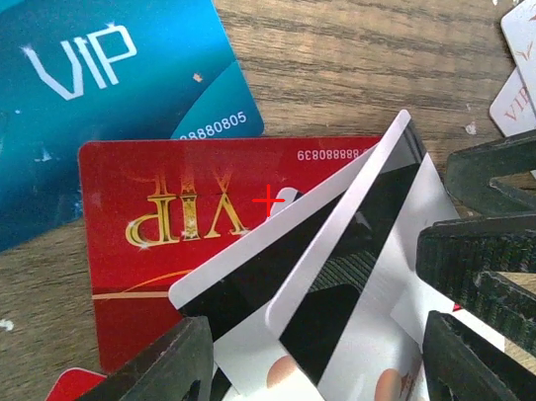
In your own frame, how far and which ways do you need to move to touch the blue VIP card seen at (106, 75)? left by 4.8 centimeters, up by 6.0 centimeters, forward by 1.8 centimeters
